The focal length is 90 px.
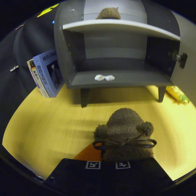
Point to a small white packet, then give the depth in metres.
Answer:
(102, 77), 0.263 metres

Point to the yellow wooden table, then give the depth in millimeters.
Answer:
(46,128), 285 millimeters

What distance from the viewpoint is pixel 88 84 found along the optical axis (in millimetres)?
240

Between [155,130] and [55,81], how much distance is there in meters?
0.50

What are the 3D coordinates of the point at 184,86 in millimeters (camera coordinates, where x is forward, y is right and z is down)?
(163, 244, -45)

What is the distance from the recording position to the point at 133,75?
26.4 cm

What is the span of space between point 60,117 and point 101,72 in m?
0.24

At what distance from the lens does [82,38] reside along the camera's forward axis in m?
0.36

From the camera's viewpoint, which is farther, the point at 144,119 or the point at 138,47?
the point at 138,47

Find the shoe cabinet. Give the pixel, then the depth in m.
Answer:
[120,79], 0.248 m

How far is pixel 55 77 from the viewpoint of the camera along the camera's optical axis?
1.387 ft

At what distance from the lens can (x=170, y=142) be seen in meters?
0.17

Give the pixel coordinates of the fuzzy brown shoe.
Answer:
(124, 131)

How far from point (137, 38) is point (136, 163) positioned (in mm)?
583

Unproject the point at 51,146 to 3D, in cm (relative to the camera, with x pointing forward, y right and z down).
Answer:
(22.8, -16.5, 18.0)

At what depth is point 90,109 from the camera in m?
0.33

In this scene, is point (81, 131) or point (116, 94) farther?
point (116, 94)

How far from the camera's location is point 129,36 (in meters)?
0.36

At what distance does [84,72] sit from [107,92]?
14.8 centimetres

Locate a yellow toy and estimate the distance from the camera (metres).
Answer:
[177,94], 0.274 metres

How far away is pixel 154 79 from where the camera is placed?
0.790 ft

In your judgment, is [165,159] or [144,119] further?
[144,119]
